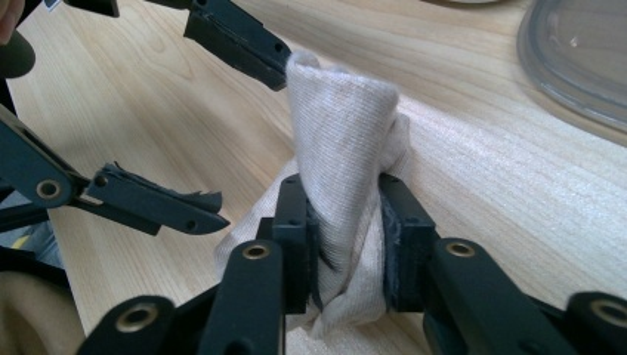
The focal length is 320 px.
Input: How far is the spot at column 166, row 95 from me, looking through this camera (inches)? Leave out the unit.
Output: 7.8
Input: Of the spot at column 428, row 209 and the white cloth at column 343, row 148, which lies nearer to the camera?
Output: white cloth at column 343, row 148
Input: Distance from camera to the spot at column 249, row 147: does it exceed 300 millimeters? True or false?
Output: False
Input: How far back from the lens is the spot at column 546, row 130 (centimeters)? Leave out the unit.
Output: 10.6
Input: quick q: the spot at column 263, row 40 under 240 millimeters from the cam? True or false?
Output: True
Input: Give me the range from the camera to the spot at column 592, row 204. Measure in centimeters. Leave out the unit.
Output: 9.4
